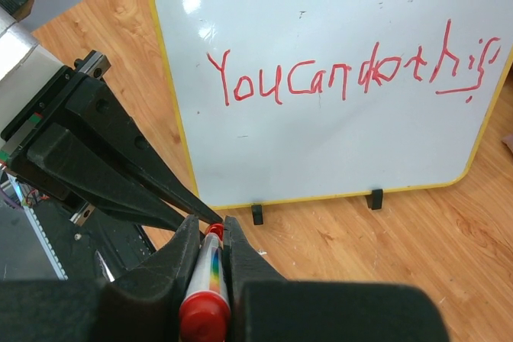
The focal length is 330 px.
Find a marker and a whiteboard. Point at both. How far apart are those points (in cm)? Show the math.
Marker: pixel (204, 314), depth ≈ 7.2 cm
Whiteboard: pixel (300, 133), depth ≈ 37.6 cm
Difference in the image plane ≈ 12.3 cm
Depth difference = 37.6 - 7.2 = 30.4 cm
Straight-line distance = sqrt(difference in the image plane^2 + depth difference^2) = sqrt(12.3^2 + 30.4^2) = 32.8 cm
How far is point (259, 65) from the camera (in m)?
0.328
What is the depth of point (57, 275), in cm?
46.7
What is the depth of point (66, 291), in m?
0.034
